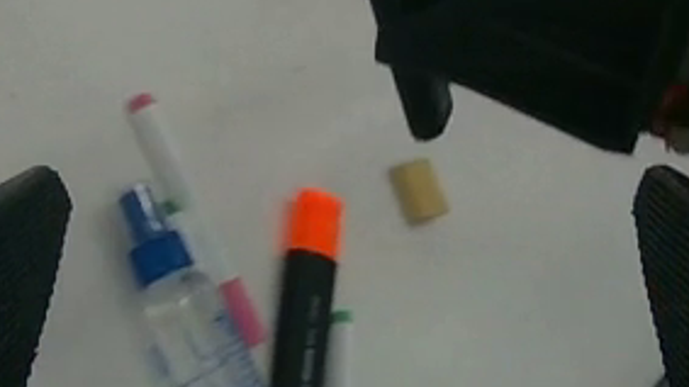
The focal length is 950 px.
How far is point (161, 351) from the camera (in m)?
0.378
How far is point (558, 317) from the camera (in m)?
0.560
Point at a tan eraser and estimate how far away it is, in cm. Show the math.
Location: (415, 181)
Edges: (407, 161), (429, 220)
Apparent size = √((429 - 407)² + (220 - 161)²) = 63 px
Actual size ≈ 3.4 cm
Depth = focal length × actual size / apparent size = 950 × 3.4 / 63 = 51.3 cm
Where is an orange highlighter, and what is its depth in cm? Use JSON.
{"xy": [303, 334], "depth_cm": 42.1}
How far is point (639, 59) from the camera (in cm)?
25.2
